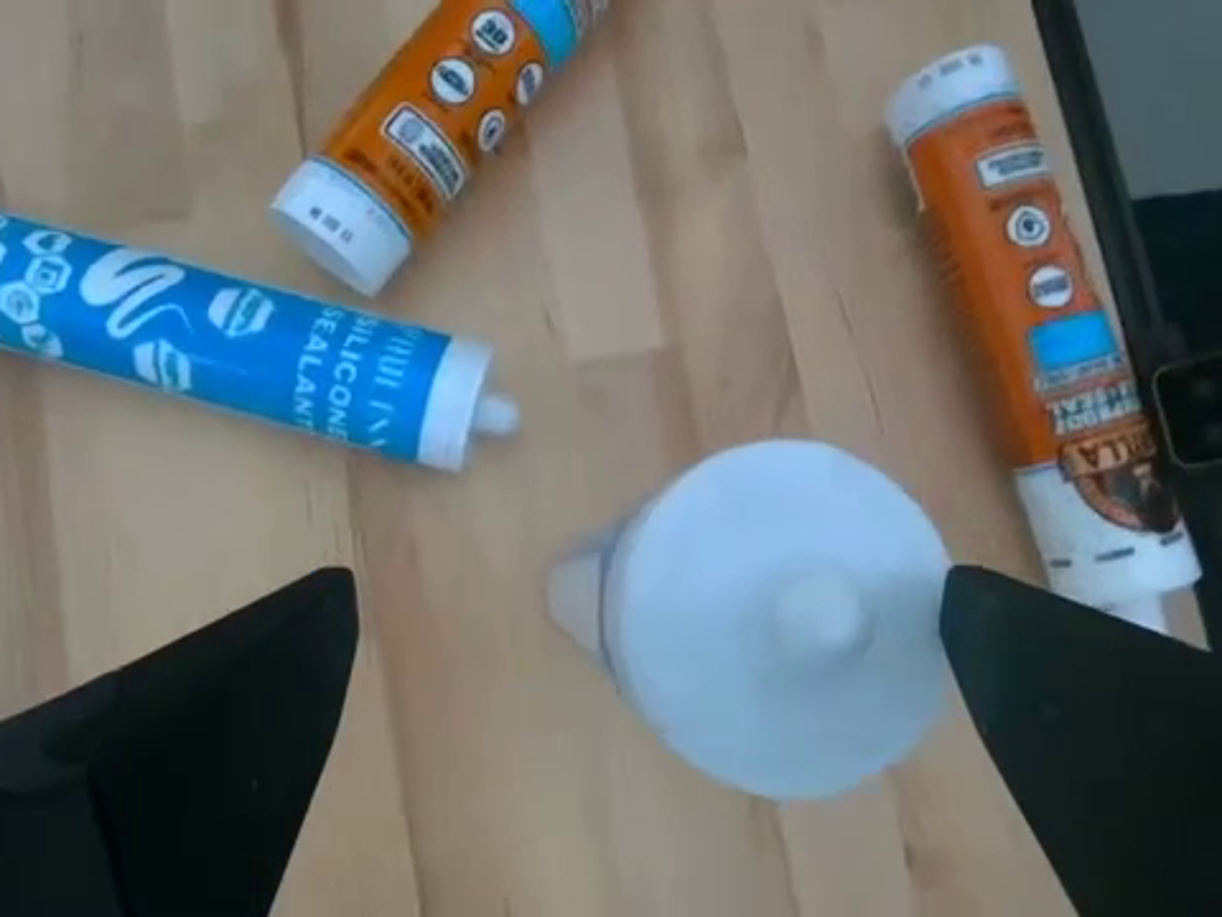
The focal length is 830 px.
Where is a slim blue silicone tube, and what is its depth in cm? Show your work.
Pixel: (80, 301)
Endpoints: (164, 389), (197, 269)
Size in the image = √((197 − 164)² + (389 − 269)²) = 124 px
Physical size ≈ 4.3 cm
Distance from the camera = focal length × physical size ÷ size in the image = 830 × 4.3 ÷ 124 = 28.8 cm
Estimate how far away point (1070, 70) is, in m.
0.379
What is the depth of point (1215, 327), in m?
0.361
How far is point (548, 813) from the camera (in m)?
0.310
